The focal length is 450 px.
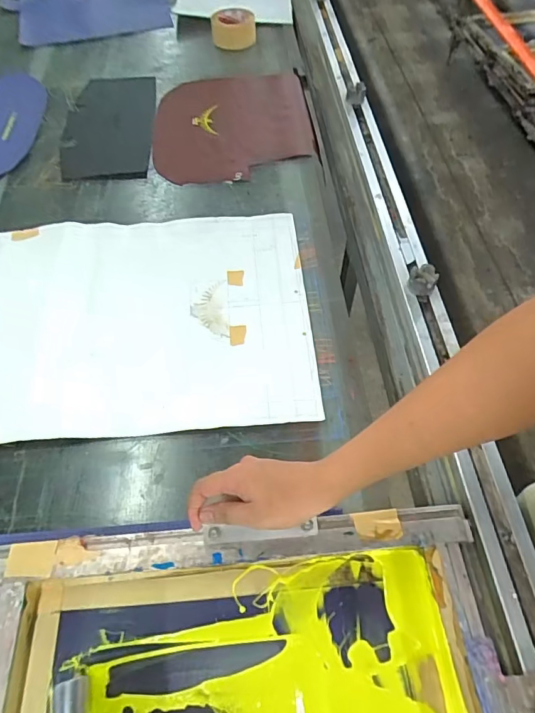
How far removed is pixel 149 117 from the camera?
3.177 ft

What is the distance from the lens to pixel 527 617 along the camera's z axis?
1.464 ft

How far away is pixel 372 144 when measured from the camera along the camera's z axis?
878 mm

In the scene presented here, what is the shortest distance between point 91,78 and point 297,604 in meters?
1.284

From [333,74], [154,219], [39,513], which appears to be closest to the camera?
[39,513]

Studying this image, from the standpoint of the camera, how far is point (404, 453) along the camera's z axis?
379mm

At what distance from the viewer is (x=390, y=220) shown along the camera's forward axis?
0.756 m

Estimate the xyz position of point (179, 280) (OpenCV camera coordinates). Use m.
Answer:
(-0.135, -0.117, 0.691)

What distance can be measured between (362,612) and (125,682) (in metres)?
0.238

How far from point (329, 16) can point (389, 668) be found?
146.2cm

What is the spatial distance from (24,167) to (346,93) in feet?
2.202

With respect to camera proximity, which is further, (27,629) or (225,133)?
(225,133)

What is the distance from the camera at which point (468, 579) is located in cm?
45.0

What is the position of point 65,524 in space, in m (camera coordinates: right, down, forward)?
(-0.230, 0.192, 0.510)

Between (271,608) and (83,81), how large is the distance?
1.258 meters

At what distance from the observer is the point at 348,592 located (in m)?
0.463

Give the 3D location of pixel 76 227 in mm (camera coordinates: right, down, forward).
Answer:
(-326, -221, 766)

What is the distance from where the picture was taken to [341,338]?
65.4cm

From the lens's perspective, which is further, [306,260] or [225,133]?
[225,133]

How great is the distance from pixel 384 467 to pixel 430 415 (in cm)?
6.1

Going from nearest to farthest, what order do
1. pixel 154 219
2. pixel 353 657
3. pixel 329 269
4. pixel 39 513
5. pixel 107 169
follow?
pixel 353 657
pixel 39 513
pixel 329 269
pixel 154 219
pixel 107 169

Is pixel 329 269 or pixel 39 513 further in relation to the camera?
pixel 329 269

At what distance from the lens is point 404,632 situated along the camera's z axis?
44.3 centimetres
